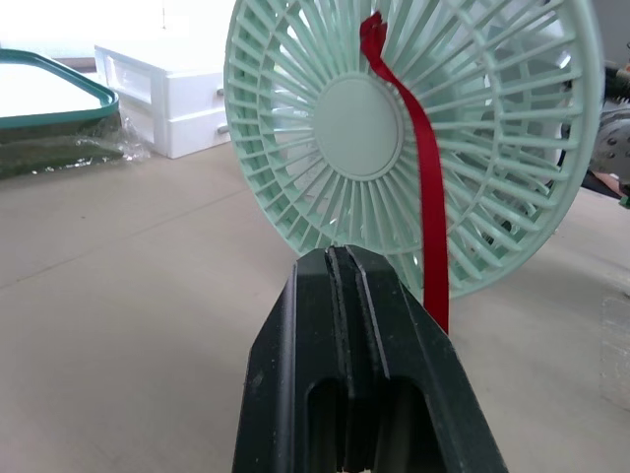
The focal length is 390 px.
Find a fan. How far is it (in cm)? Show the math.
Location: (322, 130)
Edges: (235, 149), (592, 149)
Span in pixels = 592 - 235 = 357 px
Actual span ≈ 14.5 cm
Depth = focal length · actual span / span in pixels = 390 · 14.5 / 357 = 15.8 cm
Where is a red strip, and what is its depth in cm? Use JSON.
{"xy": [372, 29], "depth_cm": 14.0}
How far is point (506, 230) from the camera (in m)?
0.133
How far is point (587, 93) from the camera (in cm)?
10.9
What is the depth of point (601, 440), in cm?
23.3
